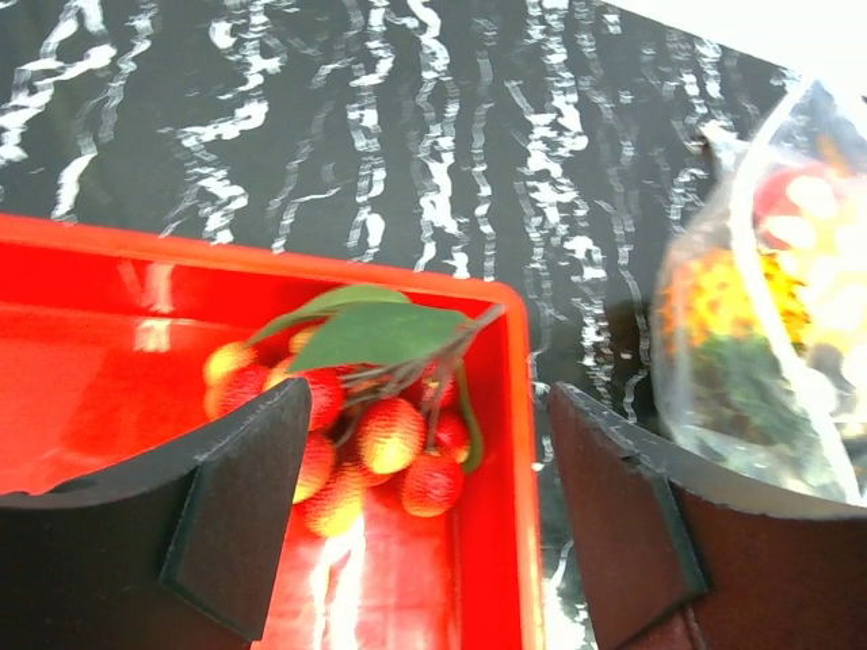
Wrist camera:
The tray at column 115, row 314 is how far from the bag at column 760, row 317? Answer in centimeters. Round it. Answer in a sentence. The straight-line distance between the bag at column 760, row 317 and the tray at column 115, row 314 is 36 cm.
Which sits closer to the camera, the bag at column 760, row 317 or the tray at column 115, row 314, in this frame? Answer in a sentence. Of the tray at column 115, row 314 and the bag at column 760, row 317, the one nearer the lens is the bag.
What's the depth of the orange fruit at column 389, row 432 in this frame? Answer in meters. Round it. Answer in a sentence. The z-distance from the camera to the orange fruit at column 389, row 432 is 0.27 m.
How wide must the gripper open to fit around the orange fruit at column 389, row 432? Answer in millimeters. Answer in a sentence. For the orange fruit at column 389, row 432, the width is 39 mm.
